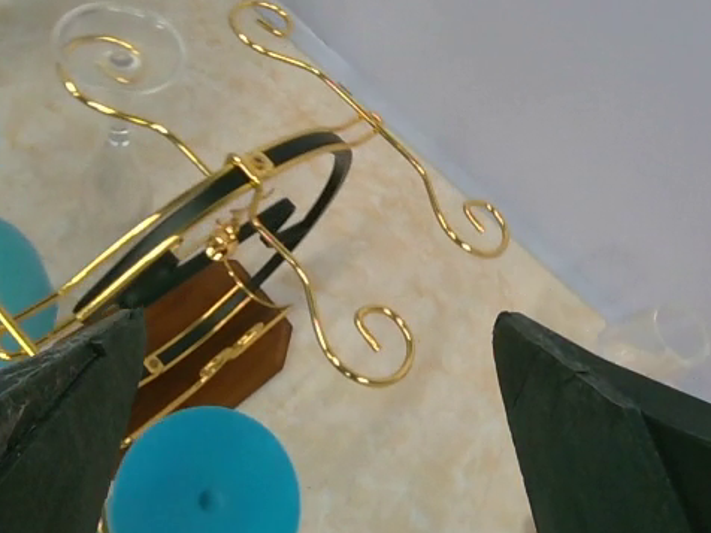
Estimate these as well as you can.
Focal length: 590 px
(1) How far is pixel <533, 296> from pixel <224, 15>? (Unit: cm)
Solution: 53.0 cm
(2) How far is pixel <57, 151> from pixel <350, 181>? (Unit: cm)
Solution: 31.7 cm
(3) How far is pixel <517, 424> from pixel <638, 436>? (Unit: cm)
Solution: 5.2 cm
